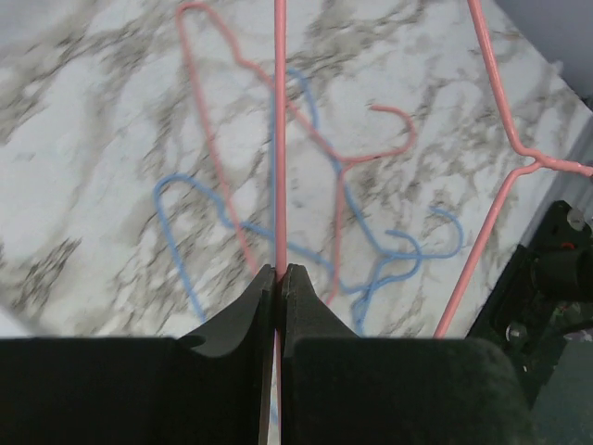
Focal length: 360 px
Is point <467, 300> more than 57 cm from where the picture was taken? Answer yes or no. No.
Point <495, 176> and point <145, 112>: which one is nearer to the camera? Point <145, 112>, by the look of it.
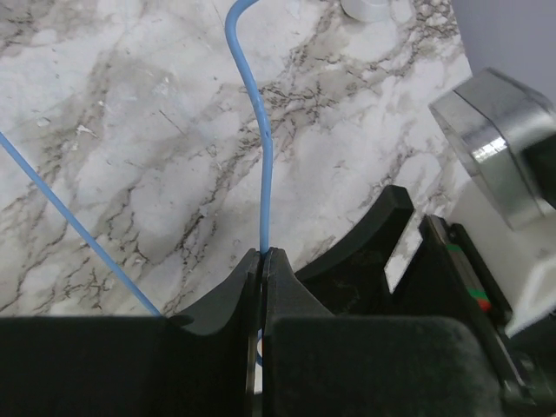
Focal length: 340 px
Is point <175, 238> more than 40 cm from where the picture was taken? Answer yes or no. No.
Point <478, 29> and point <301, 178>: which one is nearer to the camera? Point <301, 178>, by the look of it.
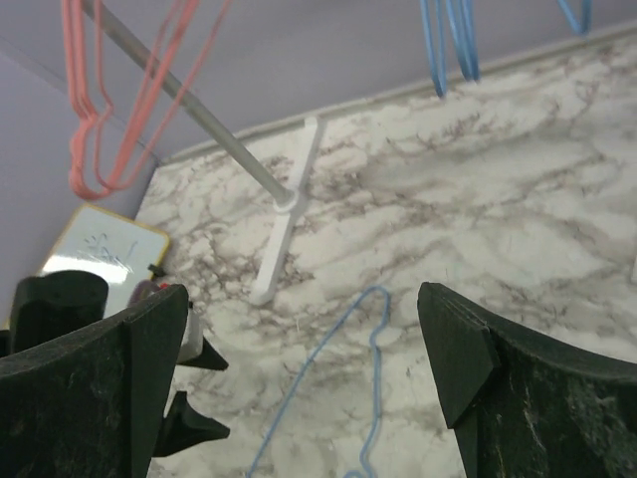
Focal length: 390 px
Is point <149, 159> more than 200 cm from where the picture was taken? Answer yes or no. No.
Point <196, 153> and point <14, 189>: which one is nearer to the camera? Point <14, 189>, by the look of it.
